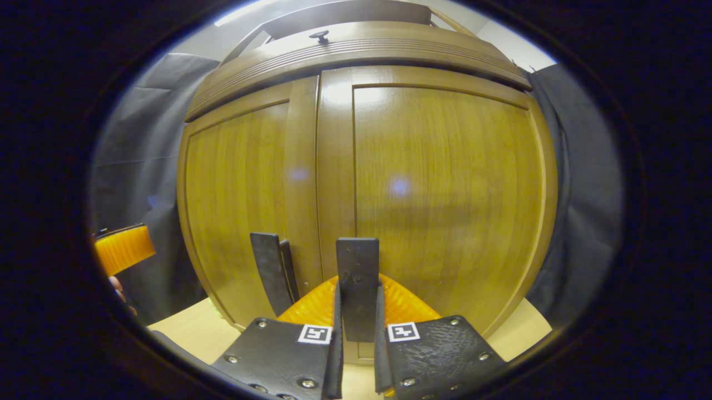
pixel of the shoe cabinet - (x=361, y=167)
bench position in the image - bench not visible
